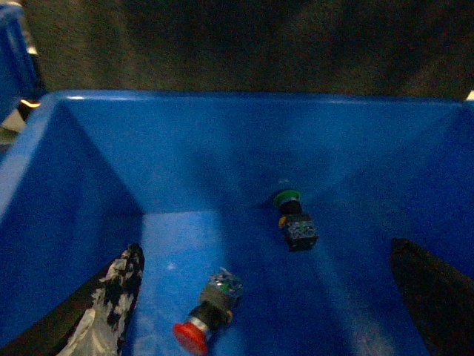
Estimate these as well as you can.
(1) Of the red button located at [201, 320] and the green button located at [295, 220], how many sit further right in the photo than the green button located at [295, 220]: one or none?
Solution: none
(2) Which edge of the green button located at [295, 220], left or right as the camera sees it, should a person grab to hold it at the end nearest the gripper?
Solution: left
